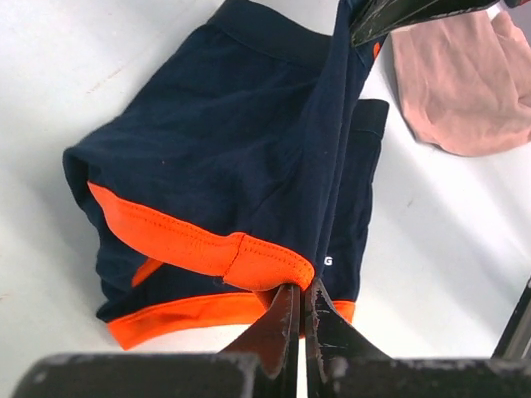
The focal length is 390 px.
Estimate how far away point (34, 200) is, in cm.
23.1
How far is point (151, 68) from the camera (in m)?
0.268
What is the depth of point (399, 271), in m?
0.339
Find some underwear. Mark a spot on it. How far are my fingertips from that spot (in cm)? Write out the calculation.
Where the fingertips would meet: pixel (302, 288), depth ≈ 14.9 cm
Underwear: pixel (215, 139), depth ≈ 26.3 cm
Forward = object depth - fingertip depth = 26.3 - 14.9 = 11.4 cm
Right of the fingertips ≈ -6.0 cm
Down from the fingertips ≈ -8.7 cm
Straight-line distance = √(forward² + right² + down²) = √(11.4² + (-6.0)² + (-8.7)²) = 15.5 cm
